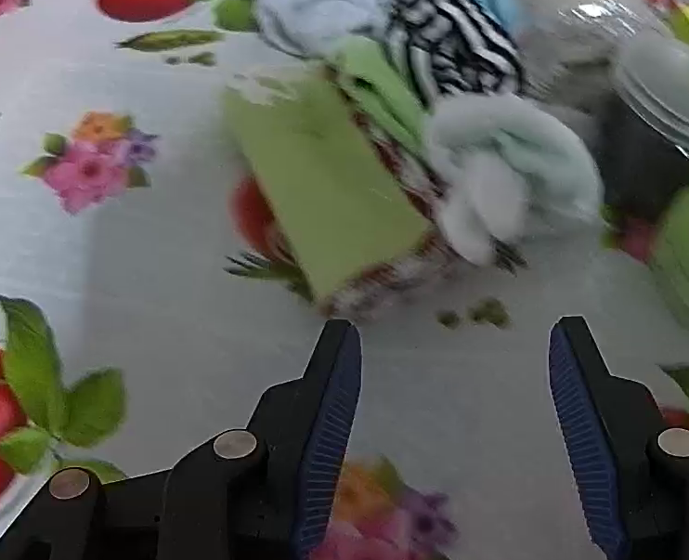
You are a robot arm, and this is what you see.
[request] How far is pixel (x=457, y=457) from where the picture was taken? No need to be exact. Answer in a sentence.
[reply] Along the camera's viewing axis, pixel (x=457, y=457) is 17 centimeters out.
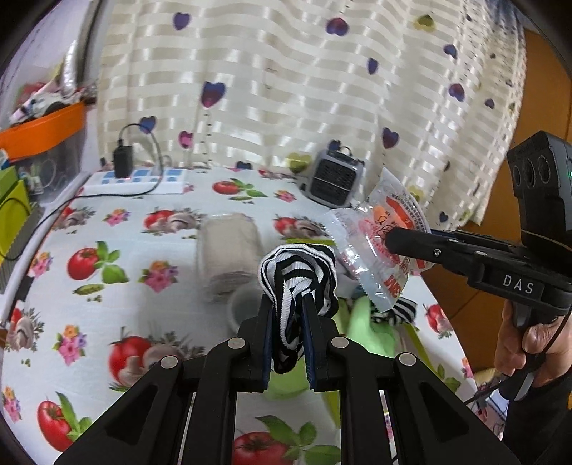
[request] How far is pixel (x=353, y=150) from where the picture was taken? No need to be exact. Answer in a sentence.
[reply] Along the camera's viewing axis, pixel (x=353, y=150) is 61 centimeters out.
